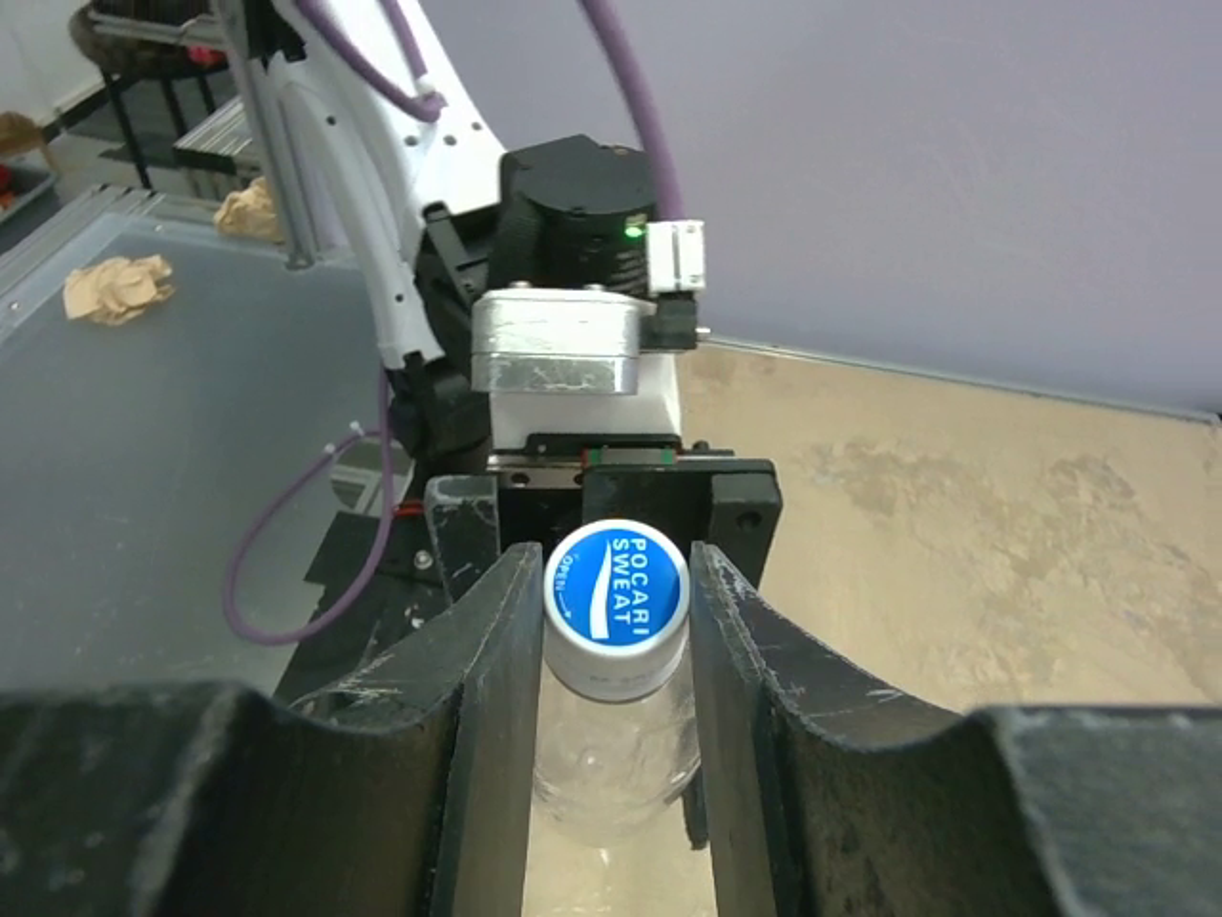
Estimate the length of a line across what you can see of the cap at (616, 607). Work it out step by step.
True size ≈ 3.4 cm
Opposite edges: (616, 520), (616, 700)
Size in the image = 700 - 520 = 180 px
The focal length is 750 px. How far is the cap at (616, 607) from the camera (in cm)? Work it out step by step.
Depth = focal length · true size / size in the image = 750 · 3.4 / 180 = 14.2 cm
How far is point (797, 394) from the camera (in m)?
0.724
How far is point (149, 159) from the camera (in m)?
1.751
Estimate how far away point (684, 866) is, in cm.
44.3
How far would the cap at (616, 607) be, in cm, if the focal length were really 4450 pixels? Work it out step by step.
Depth = focal length · true size / size in the image = 4450 · 3.4 / 180 = 84.1 cm
